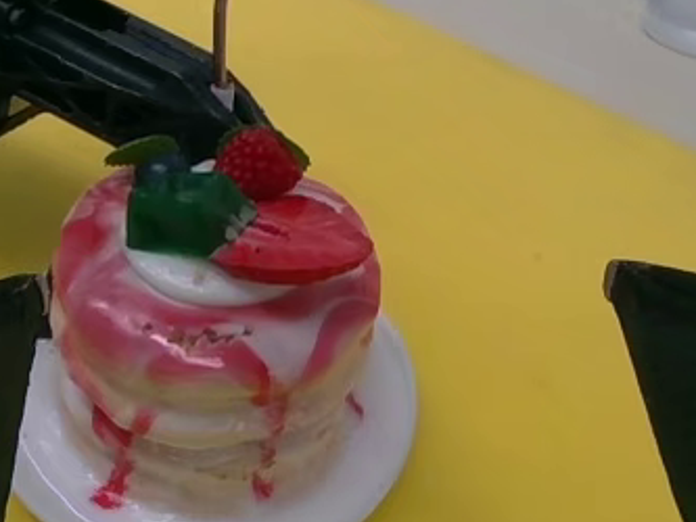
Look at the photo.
Input: Measured from the camera, is point (343, 347) farther than point (676, 393)? Return JSON.
Output: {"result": true}
Input: Depth reading at point (149, 422) in cm? Return JSON.
Output: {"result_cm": 18.0}
Input: What's the range from the camera to point (266, 439) in cm? Return JSON.
Output: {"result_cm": 19.1}
Input: How far away from the viewer does point (138, 320) sit in cm? Return JSON.
Output: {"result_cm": 17.4}
